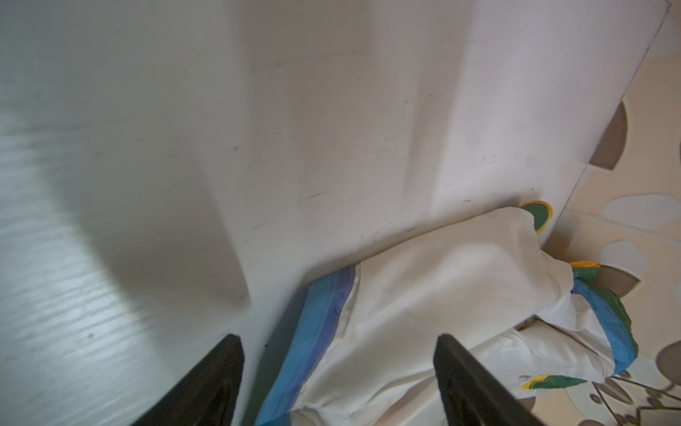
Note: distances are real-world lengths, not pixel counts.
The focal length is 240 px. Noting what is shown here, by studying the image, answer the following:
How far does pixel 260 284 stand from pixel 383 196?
77 millimetres

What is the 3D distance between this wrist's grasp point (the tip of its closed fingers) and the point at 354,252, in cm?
5.6

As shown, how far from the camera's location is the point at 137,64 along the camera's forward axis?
6.1 centimetres

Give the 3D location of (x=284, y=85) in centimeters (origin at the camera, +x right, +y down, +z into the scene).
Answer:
(-2.0, -4.1, 8.2)

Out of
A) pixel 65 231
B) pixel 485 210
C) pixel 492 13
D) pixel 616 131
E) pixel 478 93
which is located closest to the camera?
pixel 65 231

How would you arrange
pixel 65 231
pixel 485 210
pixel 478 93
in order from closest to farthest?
1. pixel 65 231
2. pixel 478 93
3. pixel 485 210

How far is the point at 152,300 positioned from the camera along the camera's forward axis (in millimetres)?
87

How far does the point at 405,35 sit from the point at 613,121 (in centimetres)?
50.9

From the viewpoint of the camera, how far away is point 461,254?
0.552ft

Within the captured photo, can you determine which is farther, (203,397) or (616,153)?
(616,153)

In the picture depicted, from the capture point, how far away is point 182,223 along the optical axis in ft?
0.270

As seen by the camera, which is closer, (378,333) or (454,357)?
(454,357)

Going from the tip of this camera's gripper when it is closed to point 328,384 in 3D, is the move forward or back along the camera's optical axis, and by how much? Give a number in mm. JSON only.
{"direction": "forward", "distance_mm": 40}

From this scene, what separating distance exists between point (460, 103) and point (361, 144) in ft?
0.240

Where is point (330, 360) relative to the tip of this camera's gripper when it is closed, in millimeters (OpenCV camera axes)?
(-5, 27, 39)

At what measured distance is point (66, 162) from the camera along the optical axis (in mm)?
61

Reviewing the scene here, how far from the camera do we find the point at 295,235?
112 millimetres

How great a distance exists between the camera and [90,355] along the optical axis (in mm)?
83

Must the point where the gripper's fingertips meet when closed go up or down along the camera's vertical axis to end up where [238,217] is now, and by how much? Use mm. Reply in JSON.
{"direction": "up", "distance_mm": 49}

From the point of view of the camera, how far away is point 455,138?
0.152 metres

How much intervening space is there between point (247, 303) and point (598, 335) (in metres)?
0.502

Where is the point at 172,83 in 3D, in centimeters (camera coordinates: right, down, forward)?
(-4.7, -3.4, 6.6)

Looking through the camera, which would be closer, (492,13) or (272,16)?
(272,16)

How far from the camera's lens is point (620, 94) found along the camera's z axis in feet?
1.107

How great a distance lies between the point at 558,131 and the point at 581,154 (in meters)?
0.156

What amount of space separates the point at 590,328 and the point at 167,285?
0.521m

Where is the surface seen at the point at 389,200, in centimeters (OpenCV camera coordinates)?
(2.9, -0.7, 14.0)
